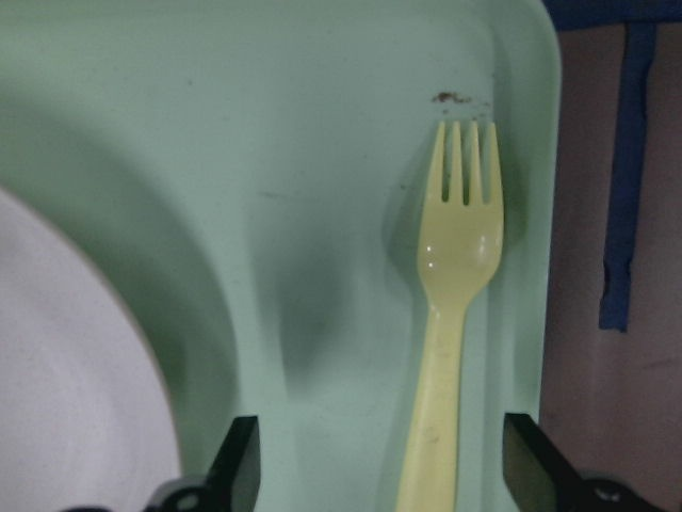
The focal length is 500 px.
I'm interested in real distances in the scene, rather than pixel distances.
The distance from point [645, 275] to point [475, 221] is 0.065 m.
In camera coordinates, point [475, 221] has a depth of 0.152 m.
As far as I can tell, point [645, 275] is 0.167 m from the camera.
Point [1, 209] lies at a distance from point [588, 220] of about 0.177 m.
